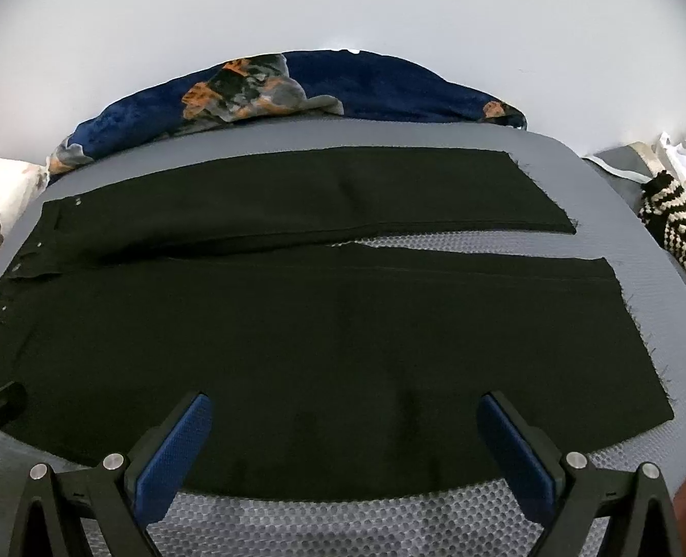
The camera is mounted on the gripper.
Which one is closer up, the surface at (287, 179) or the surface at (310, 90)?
the surface at (287, 179)

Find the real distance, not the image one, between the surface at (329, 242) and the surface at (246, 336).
about 4.5 in

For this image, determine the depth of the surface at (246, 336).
about 8.3 in

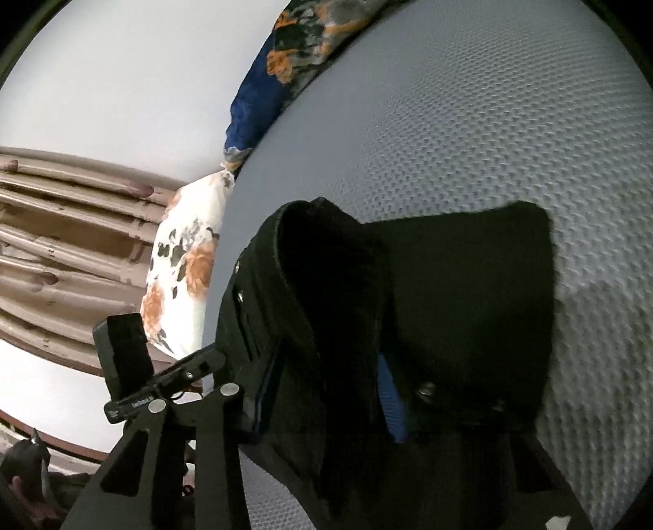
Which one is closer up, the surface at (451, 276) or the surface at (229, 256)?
the surface at (451, 276)

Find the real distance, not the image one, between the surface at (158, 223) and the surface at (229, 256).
about 28.6 in

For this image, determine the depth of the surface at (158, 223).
about 36.2 in

